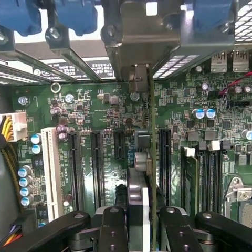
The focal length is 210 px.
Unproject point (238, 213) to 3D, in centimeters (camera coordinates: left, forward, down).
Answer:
(-10.7, 19.4, 8.4)

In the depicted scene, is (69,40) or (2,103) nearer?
(69,40)

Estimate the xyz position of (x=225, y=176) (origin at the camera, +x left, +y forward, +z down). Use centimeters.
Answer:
(-9.3, 19.1, 4.7)

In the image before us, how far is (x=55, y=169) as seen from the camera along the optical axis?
0.593ft

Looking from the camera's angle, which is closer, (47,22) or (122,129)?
(47,22)

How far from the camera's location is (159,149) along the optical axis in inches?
7.30

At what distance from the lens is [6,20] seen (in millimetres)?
63

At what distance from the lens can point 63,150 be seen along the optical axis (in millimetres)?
188

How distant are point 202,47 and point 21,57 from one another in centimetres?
7.4

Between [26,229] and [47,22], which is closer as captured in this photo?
[47,22]

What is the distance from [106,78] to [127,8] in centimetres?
10.4

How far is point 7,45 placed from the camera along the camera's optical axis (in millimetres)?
76

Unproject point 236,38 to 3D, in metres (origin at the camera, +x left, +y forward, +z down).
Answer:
(-0.072, 0.134, -0.057)

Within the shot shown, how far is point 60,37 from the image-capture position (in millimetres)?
74

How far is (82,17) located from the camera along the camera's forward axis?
0.07 m

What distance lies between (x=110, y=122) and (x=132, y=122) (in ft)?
0.07

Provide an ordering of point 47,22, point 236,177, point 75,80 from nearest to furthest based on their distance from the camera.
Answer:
point 47,22 < point 75,80 < point 236,177

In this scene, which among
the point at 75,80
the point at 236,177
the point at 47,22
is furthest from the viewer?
the point at 236,177

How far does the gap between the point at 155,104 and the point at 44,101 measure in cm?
9.9

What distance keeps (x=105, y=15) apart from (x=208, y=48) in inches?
1.59

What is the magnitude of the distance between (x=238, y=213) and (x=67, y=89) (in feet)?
0.65

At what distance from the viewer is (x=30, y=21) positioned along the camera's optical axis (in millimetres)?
65

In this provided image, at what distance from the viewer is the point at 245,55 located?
0.542ft
